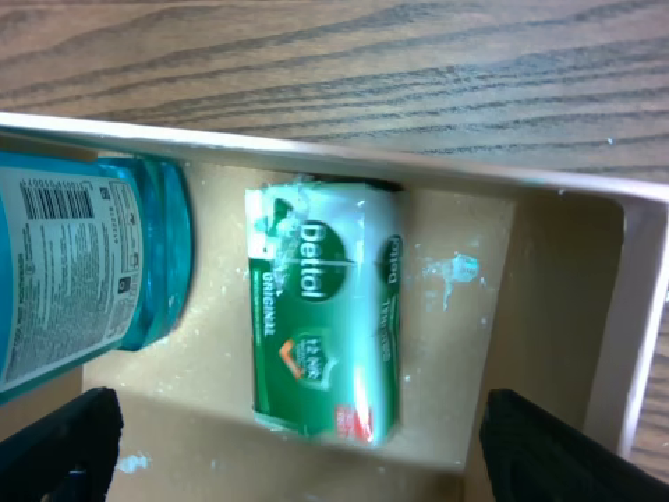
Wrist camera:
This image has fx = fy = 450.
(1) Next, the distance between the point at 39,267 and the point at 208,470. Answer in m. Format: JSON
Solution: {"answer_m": 0.139}
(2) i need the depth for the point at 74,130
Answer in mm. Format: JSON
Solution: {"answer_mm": 90}
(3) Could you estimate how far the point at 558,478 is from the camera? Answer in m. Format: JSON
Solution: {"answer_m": 0.071}
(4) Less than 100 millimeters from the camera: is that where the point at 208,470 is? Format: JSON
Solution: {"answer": false}
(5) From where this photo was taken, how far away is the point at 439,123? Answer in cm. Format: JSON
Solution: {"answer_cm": 17.9}
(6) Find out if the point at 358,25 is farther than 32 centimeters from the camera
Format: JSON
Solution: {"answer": false}
